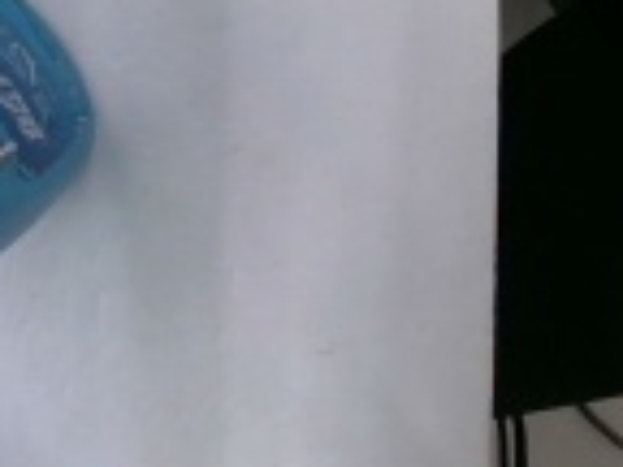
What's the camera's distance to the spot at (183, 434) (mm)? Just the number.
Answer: 352
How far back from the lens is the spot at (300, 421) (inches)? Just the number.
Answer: 13.9
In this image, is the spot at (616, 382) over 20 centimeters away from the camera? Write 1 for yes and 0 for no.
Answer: 1
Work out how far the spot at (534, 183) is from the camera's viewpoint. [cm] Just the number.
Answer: 45.7
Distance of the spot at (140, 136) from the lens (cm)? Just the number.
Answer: 31.9
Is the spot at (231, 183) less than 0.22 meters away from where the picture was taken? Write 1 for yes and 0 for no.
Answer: 0
